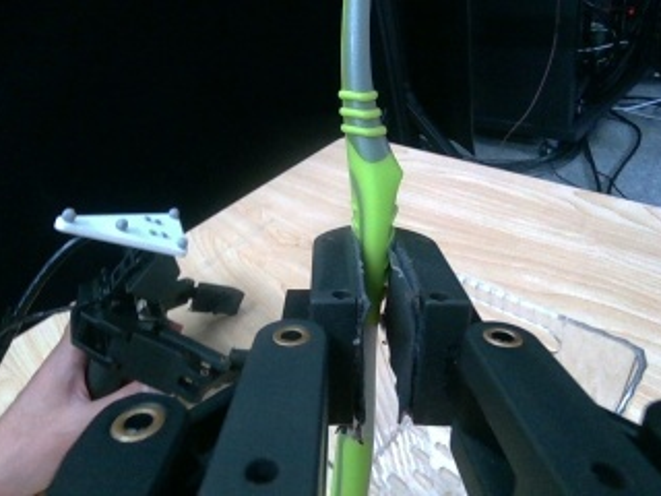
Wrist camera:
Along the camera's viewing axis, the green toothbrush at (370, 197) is 93 mm out.
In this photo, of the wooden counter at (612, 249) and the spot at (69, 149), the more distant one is the spot at (69, 149).
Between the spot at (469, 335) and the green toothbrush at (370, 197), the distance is 35 mm.
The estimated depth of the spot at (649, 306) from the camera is 293 mm.
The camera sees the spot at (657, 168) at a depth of 1415 mm.
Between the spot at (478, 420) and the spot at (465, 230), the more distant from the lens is the spot at (465, 230).
